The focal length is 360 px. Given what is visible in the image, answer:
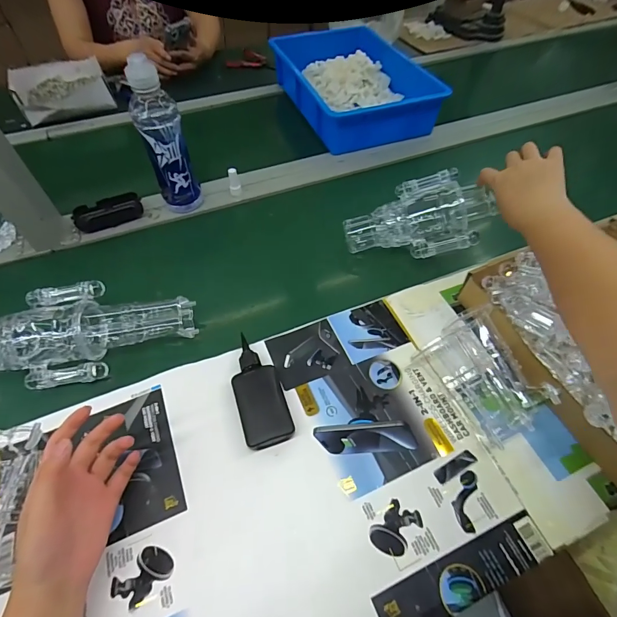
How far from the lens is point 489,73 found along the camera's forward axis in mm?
1324

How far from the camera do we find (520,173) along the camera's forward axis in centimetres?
44.9

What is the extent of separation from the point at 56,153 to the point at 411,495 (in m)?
1.17

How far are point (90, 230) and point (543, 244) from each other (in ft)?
2.21

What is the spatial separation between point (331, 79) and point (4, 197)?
2.332ft

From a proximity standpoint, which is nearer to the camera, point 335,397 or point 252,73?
point 335,397

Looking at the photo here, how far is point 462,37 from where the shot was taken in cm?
117.3

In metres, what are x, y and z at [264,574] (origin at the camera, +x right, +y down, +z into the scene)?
(-0.042, 0.254, 0.344)

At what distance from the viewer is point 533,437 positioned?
0.42 m

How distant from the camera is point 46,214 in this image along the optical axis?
57.1 centimetres

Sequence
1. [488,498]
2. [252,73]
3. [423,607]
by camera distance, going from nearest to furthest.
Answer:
[423,607]
[488,498]
[252,73]

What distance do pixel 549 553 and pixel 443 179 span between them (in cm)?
48.7

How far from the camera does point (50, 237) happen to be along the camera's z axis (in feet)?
1.92

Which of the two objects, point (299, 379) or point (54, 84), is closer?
point (299, 379)

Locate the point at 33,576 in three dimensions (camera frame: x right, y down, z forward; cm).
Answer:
(-21.0, 20.5, 27.5)

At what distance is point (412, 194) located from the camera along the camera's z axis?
56.8 centimetres

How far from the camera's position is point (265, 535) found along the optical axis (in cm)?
36.1

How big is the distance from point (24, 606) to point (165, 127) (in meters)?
0.57

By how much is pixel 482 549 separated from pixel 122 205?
28.05 inches

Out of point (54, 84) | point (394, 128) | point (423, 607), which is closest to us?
point (423, 607)

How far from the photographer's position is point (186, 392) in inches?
17.11

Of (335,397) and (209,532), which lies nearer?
(209,532)

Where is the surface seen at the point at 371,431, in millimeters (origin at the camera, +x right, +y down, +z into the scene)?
(74, 143, 421)
